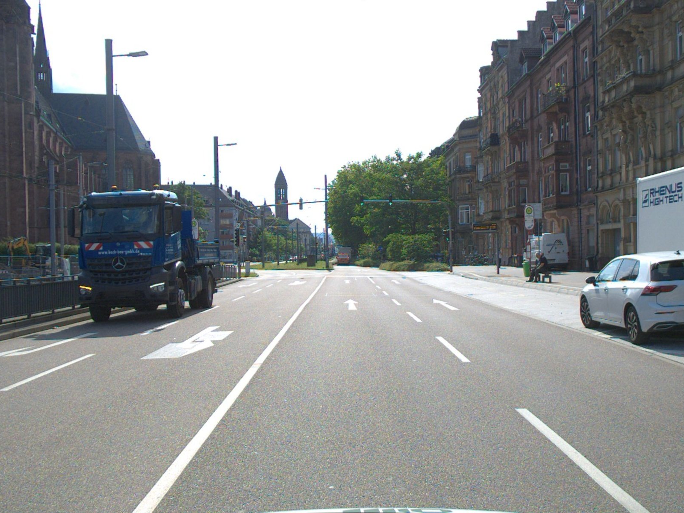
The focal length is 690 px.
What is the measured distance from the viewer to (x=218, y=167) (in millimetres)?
45461

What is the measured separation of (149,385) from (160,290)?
10.9 meters

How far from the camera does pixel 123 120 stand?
25.6 metres

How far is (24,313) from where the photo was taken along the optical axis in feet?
56.5

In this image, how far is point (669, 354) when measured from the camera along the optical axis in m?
10.4

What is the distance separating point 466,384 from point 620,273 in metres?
5.63

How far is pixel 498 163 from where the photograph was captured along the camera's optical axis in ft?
232

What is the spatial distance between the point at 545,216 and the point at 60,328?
4104 cm

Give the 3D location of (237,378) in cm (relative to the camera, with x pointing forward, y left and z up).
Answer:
(881, 132, -147)

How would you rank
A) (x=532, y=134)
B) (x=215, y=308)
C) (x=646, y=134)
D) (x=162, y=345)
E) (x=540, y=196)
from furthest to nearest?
(x=532, y=134) → (x=540, y=196) → (x=646, y=134) → (x=215, y=308) → (x=162, y=345)

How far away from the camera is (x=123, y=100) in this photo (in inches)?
1007

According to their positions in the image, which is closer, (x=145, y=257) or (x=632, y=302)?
(x=632, y=302)

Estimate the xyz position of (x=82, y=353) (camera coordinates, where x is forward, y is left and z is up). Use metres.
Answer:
(12.10, 4.49, -1.60)

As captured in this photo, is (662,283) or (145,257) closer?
(662,283)

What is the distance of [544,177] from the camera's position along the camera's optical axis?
50987 millimetres

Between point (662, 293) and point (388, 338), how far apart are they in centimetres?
488

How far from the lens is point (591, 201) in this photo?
44.8 metres

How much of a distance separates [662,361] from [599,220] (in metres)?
36.8

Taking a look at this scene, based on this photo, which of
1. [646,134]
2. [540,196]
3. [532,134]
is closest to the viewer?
[646,134]

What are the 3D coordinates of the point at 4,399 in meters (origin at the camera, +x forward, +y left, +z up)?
(8.29, 4.00, -1.61)

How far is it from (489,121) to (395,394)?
224 feet

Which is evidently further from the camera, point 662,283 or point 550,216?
point 550,216

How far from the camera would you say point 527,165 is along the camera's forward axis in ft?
194
